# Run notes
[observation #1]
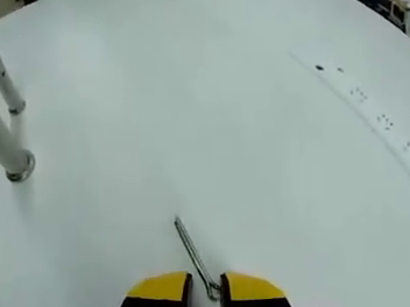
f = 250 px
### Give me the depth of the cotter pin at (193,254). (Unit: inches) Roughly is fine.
5

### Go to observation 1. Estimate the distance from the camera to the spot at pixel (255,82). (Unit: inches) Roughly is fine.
9

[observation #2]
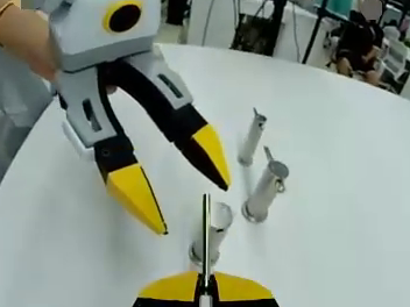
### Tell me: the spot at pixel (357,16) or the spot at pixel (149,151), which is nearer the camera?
spot at pixel (149,151)

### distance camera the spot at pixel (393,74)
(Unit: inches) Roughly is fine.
105

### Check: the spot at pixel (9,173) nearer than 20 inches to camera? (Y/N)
Y

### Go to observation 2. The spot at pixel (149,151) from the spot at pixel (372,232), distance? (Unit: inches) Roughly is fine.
11

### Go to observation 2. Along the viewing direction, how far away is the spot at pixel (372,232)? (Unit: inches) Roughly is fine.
9

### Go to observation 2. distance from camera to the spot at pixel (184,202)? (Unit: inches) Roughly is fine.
9

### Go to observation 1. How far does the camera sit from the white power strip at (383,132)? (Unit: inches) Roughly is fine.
8

